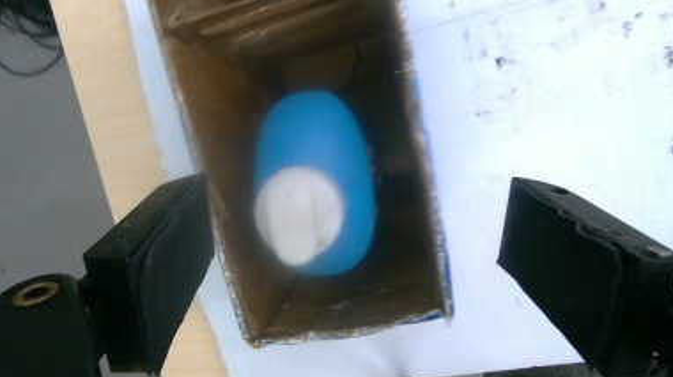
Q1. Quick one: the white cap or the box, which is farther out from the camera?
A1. the box

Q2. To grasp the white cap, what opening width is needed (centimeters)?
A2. about 3.2 cm

